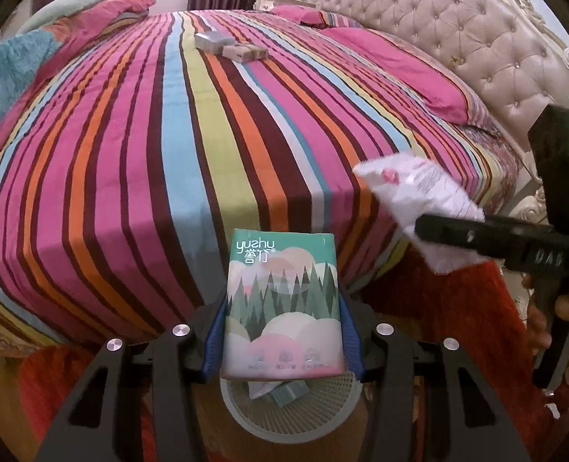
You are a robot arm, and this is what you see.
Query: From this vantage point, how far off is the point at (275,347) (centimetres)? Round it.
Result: Approx. 8 centimetres
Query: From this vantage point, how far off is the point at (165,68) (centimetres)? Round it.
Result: Approx. 26 centimetres
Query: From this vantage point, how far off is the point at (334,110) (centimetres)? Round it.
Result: Approx. 27 centimetres
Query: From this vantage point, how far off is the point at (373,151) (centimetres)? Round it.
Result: Approx. 24 centimetres
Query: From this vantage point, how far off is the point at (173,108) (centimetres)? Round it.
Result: Approx. 21 centimetres
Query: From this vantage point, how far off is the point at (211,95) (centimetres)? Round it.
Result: Approx. 23 centimetres
